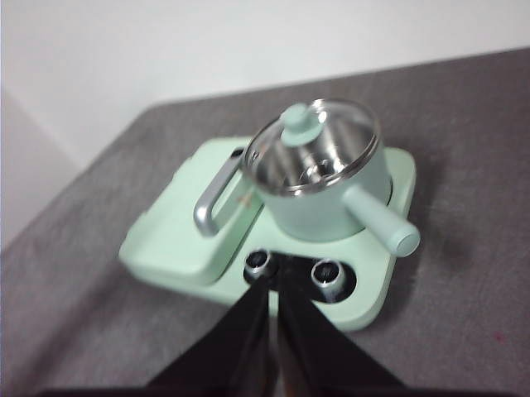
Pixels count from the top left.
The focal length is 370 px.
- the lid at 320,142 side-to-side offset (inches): 2 right
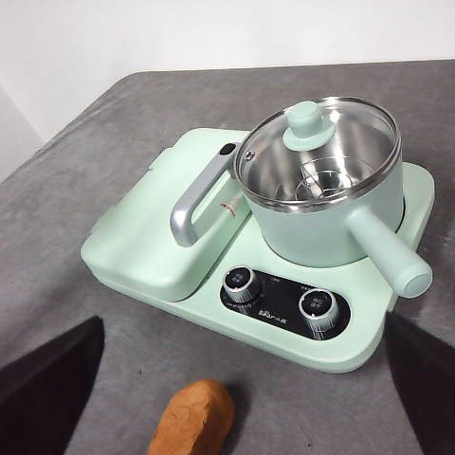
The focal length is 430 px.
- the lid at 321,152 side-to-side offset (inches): 3 right
